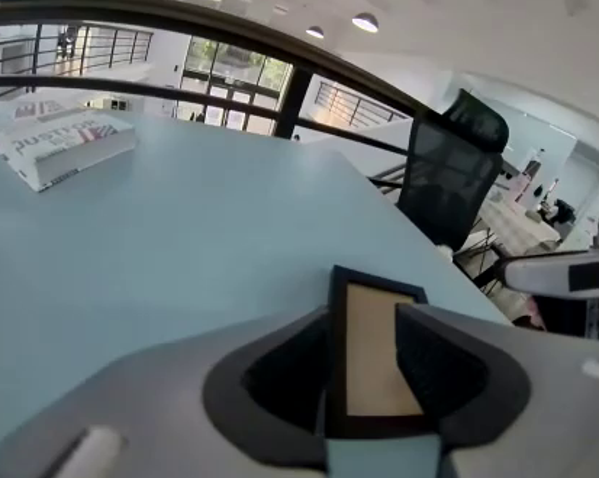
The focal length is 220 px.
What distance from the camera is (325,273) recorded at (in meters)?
0.233

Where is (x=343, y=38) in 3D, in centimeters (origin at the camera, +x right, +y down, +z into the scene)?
(79.3, -528.9, 427.9)

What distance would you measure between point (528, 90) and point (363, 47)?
430.6 centimetres

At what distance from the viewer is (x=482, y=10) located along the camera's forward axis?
4.781 feet

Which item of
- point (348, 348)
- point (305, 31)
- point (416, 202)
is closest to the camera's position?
point (348, 348)

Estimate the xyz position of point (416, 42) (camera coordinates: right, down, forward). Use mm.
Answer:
(2029, -3811, 2739)

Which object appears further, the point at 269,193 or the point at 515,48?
the point at 515,48

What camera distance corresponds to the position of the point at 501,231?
84.5cm

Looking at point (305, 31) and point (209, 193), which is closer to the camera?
point (209, 193)

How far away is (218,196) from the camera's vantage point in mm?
287

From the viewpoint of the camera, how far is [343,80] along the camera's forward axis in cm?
56.8

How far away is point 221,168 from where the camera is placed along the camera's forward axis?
0.342 meters

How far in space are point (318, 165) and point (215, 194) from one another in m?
0.266

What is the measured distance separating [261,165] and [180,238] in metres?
0.225

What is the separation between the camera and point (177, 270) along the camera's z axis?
0.191 m

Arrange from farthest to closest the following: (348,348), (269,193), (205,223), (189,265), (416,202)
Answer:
1. (416,202)
2. (269,193)
3. (205,223)
4. (189,265)
5. (348,348)

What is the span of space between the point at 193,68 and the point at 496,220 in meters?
6.844

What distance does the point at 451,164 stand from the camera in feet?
2.186

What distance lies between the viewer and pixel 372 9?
312.0 centimetres

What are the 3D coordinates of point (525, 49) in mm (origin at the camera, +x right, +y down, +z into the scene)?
(2858, -2515, 1167)

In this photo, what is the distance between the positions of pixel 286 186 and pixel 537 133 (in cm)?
508.1

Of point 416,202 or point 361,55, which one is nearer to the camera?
point 416,202

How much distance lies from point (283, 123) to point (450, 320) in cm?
70.5
